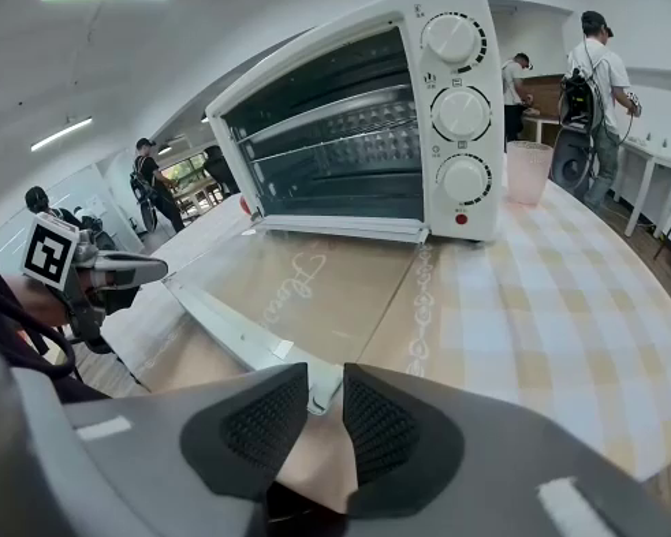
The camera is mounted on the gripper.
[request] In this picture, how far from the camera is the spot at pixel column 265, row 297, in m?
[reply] Around 0.260 m.
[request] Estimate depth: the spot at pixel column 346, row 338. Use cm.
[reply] Maybe 18.5 cm.
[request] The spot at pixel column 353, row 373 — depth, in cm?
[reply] Depth: 9.7 cm.
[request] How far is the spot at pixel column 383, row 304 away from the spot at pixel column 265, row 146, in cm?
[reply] Straight line: 32.9 cm.
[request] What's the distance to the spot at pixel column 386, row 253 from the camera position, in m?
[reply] That's 0.264 m.
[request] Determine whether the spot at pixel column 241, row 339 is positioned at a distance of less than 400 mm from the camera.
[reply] yes
